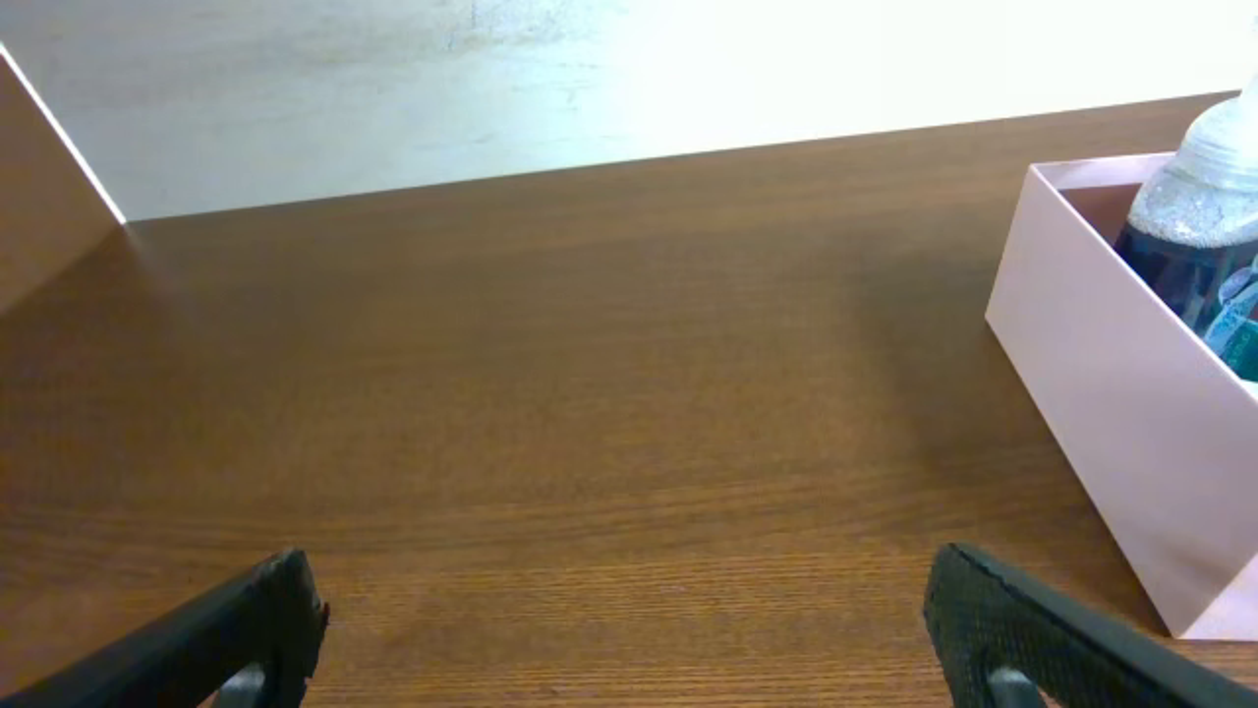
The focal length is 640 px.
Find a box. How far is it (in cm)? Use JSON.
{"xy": [1146, 406], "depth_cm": 22.7}
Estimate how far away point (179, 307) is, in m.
0.502
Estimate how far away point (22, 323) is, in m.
0.515
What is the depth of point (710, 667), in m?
0.236
